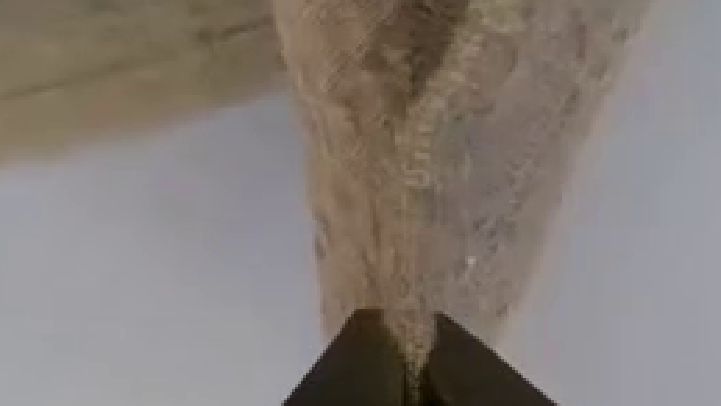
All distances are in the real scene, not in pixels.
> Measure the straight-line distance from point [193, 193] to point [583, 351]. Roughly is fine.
95 mm
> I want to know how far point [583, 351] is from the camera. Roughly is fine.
206 mm
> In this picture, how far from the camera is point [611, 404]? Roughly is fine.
208 mm
